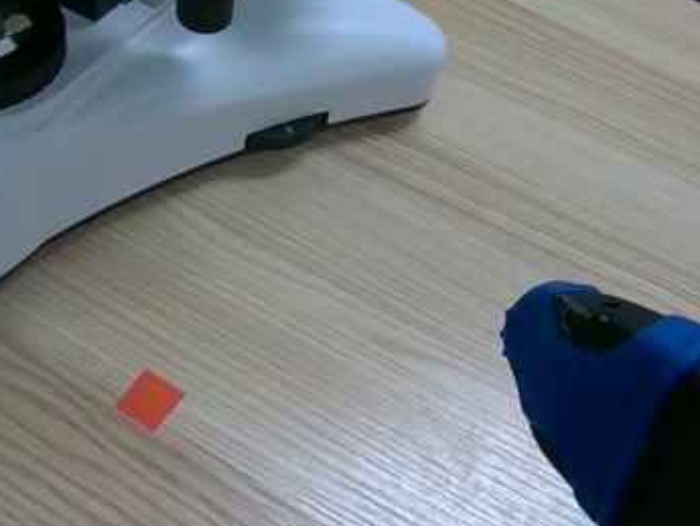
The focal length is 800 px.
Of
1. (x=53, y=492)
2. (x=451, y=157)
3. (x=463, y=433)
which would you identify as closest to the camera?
(x=53, y=492)

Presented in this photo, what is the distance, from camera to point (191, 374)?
30.6 centimetres

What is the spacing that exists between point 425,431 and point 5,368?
164mm

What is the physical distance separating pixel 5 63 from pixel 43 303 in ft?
0.319

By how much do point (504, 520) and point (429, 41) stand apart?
0.703 feet

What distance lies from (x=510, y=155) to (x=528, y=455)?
0.154m

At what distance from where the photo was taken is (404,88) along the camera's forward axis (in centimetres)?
38.1

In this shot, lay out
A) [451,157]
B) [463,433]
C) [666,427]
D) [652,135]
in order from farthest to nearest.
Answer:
[652,135], [451,157], [463,433], [666,427]

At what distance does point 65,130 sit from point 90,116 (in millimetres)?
11

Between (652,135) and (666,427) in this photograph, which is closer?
(666,427)

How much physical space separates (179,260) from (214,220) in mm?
26

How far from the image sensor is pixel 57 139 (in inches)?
11.00

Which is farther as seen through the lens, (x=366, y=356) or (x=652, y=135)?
(x=652, y=135)

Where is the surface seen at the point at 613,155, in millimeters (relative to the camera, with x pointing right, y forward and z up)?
(130, 412, 53)

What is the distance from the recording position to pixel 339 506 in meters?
0.288

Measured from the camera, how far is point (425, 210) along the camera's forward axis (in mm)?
372

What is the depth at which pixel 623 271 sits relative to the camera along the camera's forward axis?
1.223 ft

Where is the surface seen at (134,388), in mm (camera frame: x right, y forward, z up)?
(-83, 298, -48)

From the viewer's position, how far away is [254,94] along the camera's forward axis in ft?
1.086

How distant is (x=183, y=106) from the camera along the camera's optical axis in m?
0.312

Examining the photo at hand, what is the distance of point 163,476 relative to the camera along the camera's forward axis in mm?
282

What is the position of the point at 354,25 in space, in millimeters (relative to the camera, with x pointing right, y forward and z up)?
(1, 358, 105)

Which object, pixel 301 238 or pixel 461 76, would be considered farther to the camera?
pixel 461 76
